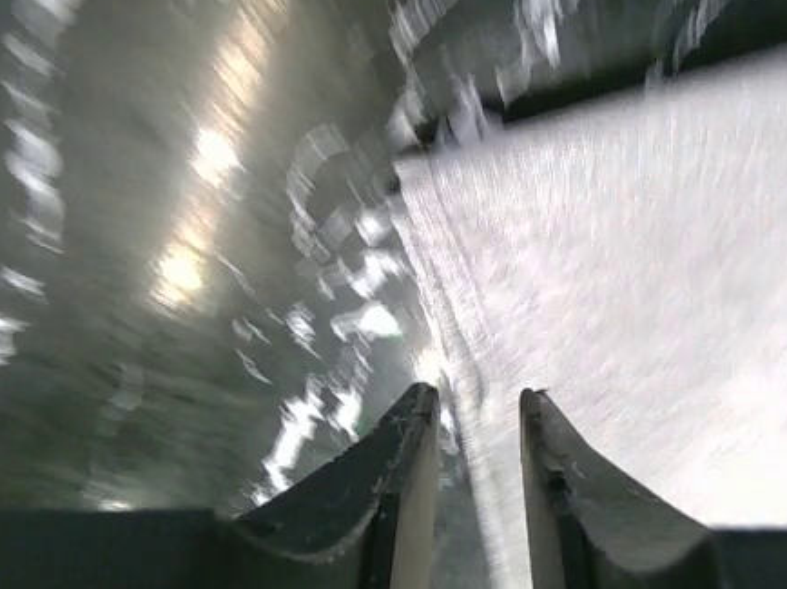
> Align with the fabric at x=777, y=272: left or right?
right
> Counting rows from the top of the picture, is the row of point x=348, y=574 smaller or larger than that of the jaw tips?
larger
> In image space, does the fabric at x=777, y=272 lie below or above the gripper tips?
above
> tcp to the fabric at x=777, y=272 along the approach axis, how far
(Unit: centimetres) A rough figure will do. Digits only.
9
